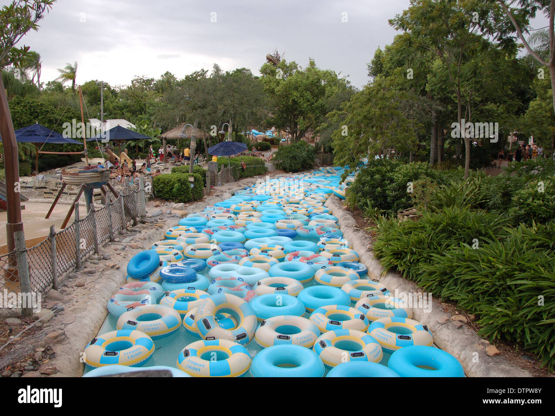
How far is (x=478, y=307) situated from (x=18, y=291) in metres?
6.61

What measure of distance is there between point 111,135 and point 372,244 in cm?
1167

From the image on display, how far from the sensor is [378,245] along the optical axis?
821 centimetres

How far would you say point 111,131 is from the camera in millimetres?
15674

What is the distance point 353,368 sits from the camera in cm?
451

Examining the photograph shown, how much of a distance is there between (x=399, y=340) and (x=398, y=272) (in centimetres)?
229

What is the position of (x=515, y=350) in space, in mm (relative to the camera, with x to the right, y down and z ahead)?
(3067, 1835, 4775)

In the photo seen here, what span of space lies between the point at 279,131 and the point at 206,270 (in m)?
30.1

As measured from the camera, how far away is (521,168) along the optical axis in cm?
1057

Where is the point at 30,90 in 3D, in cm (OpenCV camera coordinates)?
(-1638, -778, 2480)

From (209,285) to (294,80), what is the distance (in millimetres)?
28084

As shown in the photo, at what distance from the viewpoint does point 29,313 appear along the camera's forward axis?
5.03 m

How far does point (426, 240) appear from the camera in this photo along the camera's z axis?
7.16m

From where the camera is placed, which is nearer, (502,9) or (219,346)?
(219,346)

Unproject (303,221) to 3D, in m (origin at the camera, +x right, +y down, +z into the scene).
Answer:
(0.89, 0.47, 12.78)

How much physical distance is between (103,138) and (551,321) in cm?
1446

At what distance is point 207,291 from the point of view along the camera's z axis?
7.16 meters

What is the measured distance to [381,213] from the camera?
37.6 feet

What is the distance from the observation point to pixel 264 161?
26.1 m
